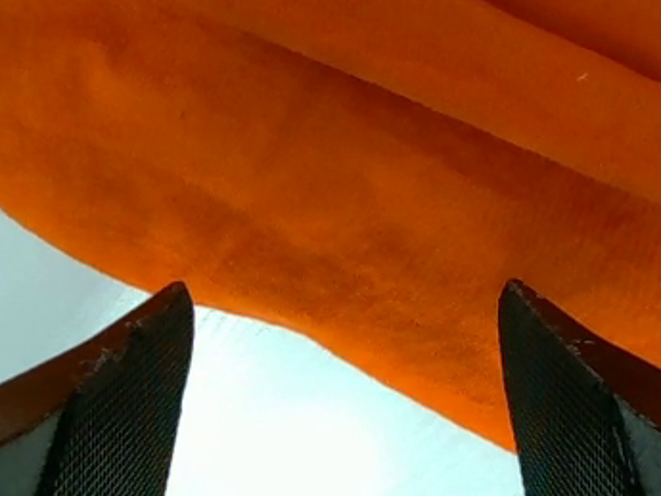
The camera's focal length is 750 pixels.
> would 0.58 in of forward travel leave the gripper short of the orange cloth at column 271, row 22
Yes.
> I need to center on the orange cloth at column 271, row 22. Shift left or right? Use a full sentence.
The side of the gripper that the orange cloth at column 271, row 22 is on is the left.
